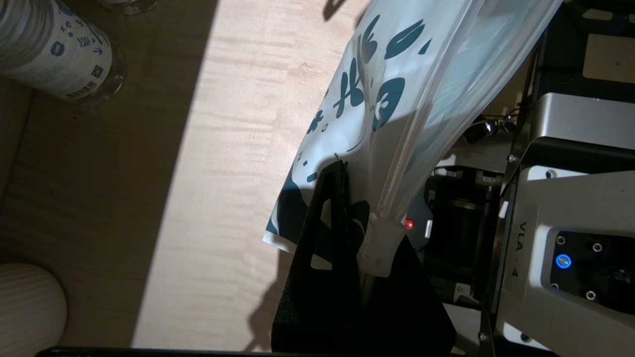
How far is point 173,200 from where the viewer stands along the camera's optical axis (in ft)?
0.92

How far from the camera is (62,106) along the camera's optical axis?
11.57 inches

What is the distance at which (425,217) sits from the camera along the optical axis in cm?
76.5

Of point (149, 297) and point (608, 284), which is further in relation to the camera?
point (608, 284)

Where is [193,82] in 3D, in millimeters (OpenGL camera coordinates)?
(-111, 92, -288)

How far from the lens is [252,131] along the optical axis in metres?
0.28

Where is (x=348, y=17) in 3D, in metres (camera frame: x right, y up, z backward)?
(0.027, 0.149, -0.284)

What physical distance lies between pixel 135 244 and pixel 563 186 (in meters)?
0.39

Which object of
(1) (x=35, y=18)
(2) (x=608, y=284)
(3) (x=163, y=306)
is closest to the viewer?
(1) (x=35, y=18)

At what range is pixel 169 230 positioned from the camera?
0.28 metres

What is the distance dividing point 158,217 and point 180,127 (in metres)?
0.08

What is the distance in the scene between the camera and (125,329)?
0.27 metres

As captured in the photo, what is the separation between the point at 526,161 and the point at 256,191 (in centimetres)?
31.4

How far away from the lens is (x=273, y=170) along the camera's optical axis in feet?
0.91

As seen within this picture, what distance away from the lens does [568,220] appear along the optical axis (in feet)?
0.91

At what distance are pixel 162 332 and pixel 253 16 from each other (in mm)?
287

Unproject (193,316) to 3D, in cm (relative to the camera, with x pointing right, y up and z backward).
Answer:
(-10.5, -11.1, -27.2)

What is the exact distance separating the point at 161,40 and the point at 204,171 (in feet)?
0.42

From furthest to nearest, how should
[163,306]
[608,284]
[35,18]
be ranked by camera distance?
[608,284]
[163,306]
[35,18]

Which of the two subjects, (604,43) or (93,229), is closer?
(93,229)

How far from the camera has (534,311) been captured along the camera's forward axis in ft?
0.98

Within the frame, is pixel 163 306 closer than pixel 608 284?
Yes

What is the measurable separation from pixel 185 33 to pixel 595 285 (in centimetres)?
49.9
